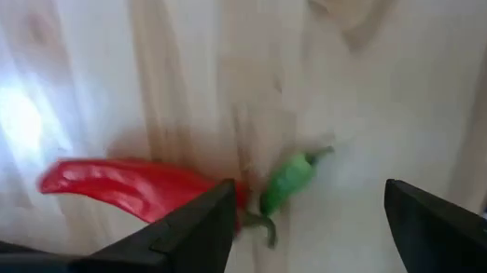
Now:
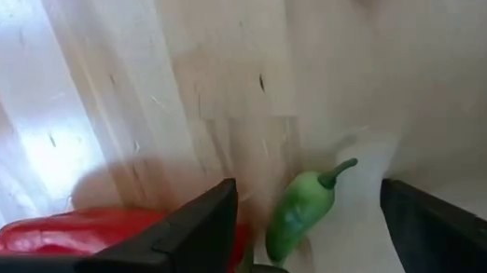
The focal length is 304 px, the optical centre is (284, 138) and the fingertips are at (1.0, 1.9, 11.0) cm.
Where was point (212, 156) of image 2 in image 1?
[230, 130]
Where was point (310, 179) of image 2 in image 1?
[299, 156]
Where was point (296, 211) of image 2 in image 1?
[285, 178]
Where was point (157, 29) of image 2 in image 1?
[210, 39]
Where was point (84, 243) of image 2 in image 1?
[132, 180]
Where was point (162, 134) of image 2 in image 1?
[196, 109]
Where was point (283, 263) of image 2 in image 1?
[269, 214]
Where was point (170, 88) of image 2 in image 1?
[210, 79]
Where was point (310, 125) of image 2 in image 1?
[305, 119]
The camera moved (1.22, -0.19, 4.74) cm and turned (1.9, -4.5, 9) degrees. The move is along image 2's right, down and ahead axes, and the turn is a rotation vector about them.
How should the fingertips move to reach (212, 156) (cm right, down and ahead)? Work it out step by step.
Match in image 1: (230, 130)
Lens distortion: small
With the camera's turn undone = (230, 130) rotated by (-1.9, 4.5, -9) degrees = (254, 147)
Shift in x = 254 - 212 = 42 px
Pixels from centre = 254 - 284 = -30 px
Depth = (focal length × move right - pixels from centre × move ahead) / shift = (304 × 1.22 - (-30) × 4.74) / 42 = (370.88 - (-142.2)) / 42 = 513.08 / 42 = 12.2 cm
Right of the camera = (x - centre x) × depth / focal length = (212 - 284) × 12.2 / 304 = -2.9 cm
Down from the camera = (y - centre y) × depth / focal length = (156 - 138) × 12.2 / 304 = 0.7 cm
Offset = (right, down, depth) - fingertips = (-2.9, 0.7, 12.2) - (1.0, 1.9, 11.0) = (-3.9, -1.2, 1.2) cm
Between the fingers? no
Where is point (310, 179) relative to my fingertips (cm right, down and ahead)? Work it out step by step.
Match in image 1: (299, 156)
Lens distortion: small
With the camera's turn undone = (299, 156) rotated by (-1.9, 4.5, -9) degrees = (327, 162)
Shift in x = 327 - 310 = 17 px
Pixels from centre = 327 - 284 = 43 px
Depth = (focal length × move right - pixels from centre × move ahead) / shift = (304 × 1.22 - 43 × 4.74) / 17 = (370.88 - 203.82) / 17 = 167.06 / 17 = 9.8 cm
Right of the camera = (x - centre x) × depth / focal length = (310 - 284) × 9.8 / 304 = 0.8 cm
Down from the camera = (y - centre y) × depth / focal length = (179 - 138) × 9.8 / 304 = 1.3 cm
Offset = (right, down, depth) - fingertips = (0.8, 1.3, 9.8) - (1.0, 1.9, 11.0) = (-0.2, -0.6, -1.2) cm
Between the fingers? yes
